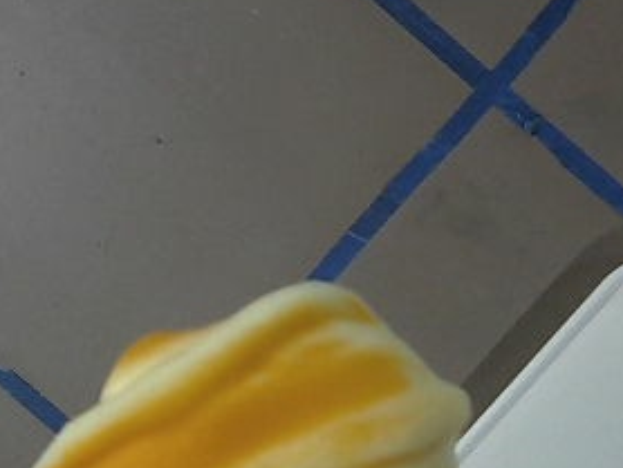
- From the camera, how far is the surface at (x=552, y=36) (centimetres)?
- approx. 45.0 centimetres
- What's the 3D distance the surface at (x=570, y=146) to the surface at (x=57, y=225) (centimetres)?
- approx. 22.7 centimetres
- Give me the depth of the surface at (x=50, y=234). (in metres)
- approx. 0.464 metres
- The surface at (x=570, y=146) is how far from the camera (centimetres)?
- approx. 45.2 centimetres
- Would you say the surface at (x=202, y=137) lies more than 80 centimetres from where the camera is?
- no
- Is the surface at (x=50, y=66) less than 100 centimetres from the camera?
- yes
